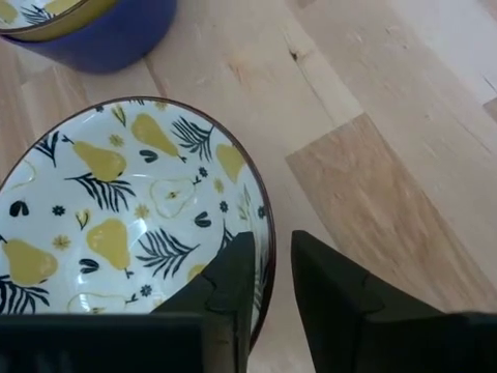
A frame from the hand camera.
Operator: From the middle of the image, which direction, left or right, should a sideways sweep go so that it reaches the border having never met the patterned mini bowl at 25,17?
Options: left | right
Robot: right
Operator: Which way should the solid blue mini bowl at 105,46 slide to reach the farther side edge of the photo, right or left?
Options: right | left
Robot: right
